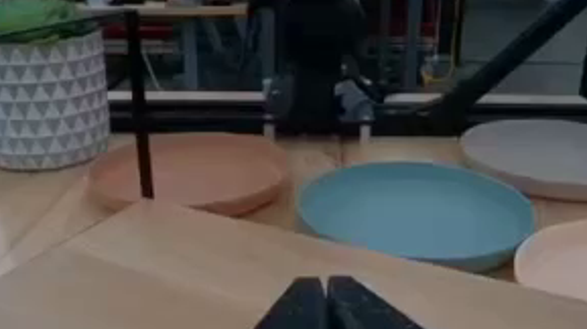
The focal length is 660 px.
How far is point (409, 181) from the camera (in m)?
0.645
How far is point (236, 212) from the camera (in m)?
0.577
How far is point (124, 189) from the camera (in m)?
0.614
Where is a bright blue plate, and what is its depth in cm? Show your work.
Position in the image: (425, 212)
Edge pixels: (306, 187), (531, 232)
Size in pixels = √((531 − 306)² + (232 − 187)²) = 229 px
True size ≈ 19.7 cm
Depth = focal length × true size / size in pixels = 660 × 19.7 / 229 = 56.8 cm
